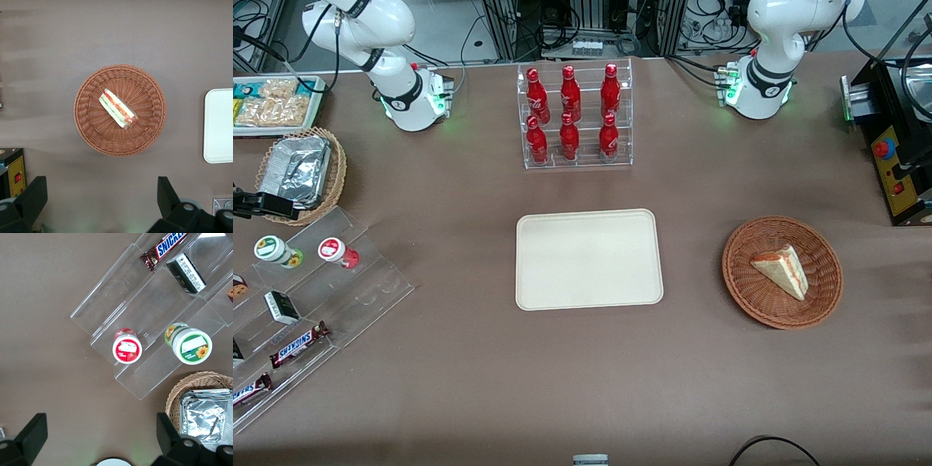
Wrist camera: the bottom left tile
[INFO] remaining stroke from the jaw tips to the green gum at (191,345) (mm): 128
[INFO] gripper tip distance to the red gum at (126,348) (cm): 20
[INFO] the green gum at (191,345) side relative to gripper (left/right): right
